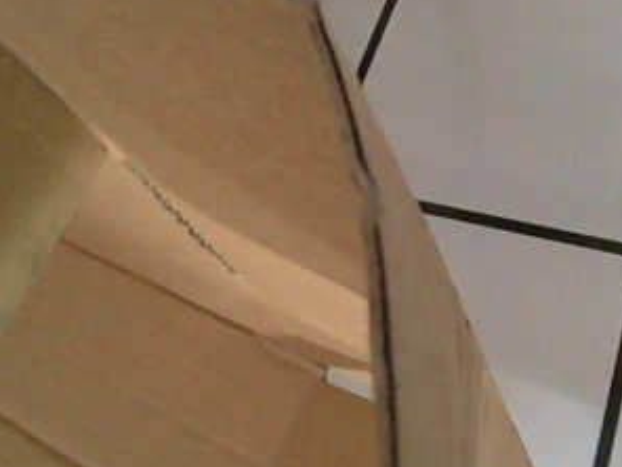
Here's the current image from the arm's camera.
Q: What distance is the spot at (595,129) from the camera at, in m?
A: Somewhere near 0.240 m.
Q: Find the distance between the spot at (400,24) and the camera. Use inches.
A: Looks like 10.9 in.
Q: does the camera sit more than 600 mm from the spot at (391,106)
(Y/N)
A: N
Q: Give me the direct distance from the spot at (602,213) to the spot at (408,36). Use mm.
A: Roughly 91 mm in a straight line.
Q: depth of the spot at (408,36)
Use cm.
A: Roughly 27.4 cm from the viewpoint.
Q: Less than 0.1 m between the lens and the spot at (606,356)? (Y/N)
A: N
